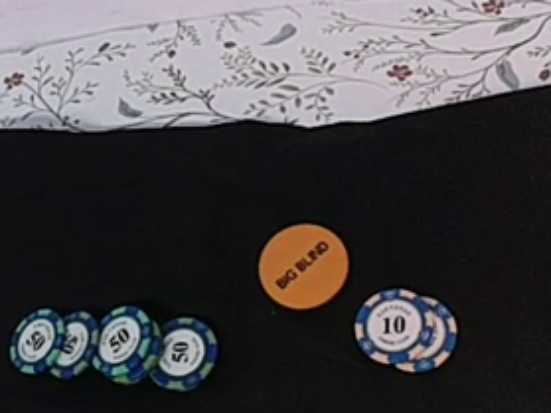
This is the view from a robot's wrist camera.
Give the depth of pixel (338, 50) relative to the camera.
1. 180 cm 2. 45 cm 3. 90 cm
2
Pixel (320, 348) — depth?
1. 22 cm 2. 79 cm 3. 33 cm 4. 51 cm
3
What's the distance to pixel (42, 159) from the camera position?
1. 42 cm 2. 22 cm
1
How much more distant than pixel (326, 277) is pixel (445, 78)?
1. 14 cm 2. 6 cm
2
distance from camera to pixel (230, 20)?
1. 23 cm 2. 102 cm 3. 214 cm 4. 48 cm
4
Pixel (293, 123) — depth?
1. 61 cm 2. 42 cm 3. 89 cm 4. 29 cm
2
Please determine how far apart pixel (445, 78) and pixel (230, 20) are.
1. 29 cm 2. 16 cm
2
